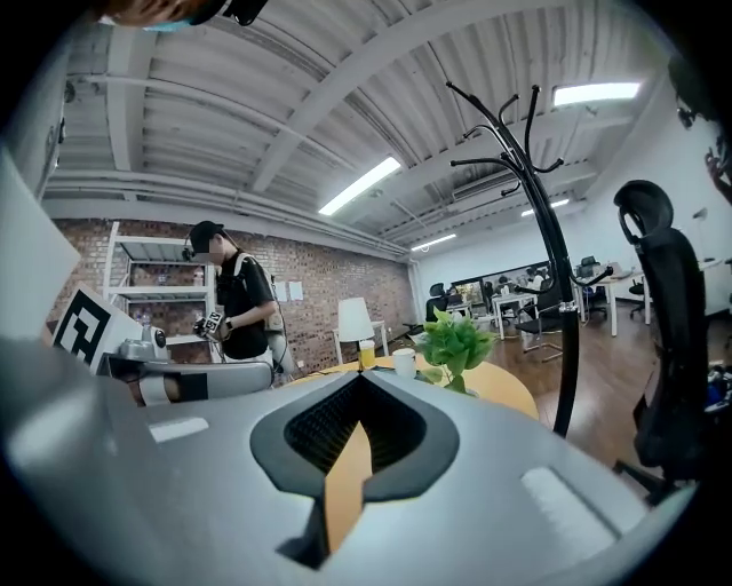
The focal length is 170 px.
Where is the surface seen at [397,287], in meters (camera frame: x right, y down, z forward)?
(1.057, 0.050, 5.057)

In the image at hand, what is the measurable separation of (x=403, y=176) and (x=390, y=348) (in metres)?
3.348

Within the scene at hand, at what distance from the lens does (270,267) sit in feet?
7.659

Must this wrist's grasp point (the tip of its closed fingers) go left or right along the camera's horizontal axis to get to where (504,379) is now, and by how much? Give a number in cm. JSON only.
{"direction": "right", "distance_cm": 48.7}

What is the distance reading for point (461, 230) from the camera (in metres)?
4.315

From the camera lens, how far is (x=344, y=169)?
2141 millimetres

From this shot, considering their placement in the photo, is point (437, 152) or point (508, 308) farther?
point (508, 308)

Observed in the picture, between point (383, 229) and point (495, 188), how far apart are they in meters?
2.594

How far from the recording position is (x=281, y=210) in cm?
222.9

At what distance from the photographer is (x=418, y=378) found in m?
0.502

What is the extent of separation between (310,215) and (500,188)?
3.124 m

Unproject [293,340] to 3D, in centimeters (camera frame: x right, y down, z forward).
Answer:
(-99.5, 79.4, 237.8)

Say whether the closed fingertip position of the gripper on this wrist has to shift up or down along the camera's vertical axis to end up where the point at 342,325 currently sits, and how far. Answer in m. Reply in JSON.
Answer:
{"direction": "down", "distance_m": 0.110}

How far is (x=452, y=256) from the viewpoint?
4.703m

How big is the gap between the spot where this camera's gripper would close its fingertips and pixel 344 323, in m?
0.599

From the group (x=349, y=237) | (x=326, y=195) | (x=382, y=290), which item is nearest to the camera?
(x=326, y=195)

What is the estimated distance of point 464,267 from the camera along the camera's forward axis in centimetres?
448.2

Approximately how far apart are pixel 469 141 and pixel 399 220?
2306mm

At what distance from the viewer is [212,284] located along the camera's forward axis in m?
1.257

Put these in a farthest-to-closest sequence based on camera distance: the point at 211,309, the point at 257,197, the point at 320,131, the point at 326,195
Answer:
the point at 326,195, the point at 257,197, the point at 320,131, the point at 211,309

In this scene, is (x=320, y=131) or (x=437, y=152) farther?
(x=437, y=152)

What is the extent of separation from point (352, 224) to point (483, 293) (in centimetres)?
420.1

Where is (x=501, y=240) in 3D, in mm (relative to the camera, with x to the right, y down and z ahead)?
(3720, -1202, 3814)

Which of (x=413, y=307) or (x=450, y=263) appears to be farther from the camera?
(x=413, y=307)

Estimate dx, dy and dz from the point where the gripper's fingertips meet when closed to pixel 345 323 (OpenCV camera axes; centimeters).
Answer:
(-5.6, 9.7, 58.3)

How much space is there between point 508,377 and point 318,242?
316.4cm

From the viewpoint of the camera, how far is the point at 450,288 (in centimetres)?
454.1
